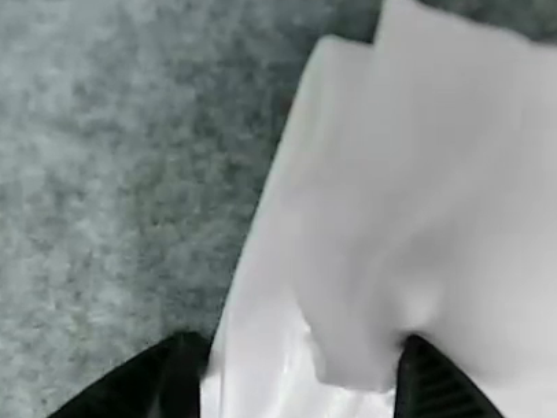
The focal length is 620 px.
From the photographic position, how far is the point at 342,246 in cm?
10.5

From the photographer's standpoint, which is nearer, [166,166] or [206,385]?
[166,166]

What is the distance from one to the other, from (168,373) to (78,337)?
0.018m

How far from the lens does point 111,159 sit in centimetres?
9.2

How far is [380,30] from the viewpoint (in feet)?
0.287

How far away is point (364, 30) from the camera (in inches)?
3.43

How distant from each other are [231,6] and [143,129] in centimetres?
2.1

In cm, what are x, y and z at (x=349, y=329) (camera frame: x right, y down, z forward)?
(1.3, 2.2, 11.3)

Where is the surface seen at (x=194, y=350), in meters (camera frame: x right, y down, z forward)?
(-0.016, 0.026, 0.114)

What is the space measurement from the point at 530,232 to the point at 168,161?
60 millimetres

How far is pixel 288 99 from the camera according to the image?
91 mm

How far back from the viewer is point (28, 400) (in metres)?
0.120

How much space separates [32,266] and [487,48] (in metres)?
0.077

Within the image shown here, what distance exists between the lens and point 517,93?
0.095 m

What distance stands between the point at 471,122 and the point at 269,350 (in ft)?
0.173

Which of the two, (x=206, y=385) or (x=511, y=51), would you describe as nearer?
(x=511, y=51)

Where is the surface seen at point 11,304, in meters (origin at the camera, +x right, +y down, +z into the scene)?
(-0.047, 0.017, 0.106)

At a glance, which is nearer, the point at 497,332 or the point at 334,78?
the point at 334,78

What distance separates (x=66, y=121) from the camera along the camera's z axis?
0.088 m

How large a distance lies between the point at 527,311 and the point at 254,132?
0.200 feet

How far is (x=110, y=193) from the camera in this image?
9.6 cm
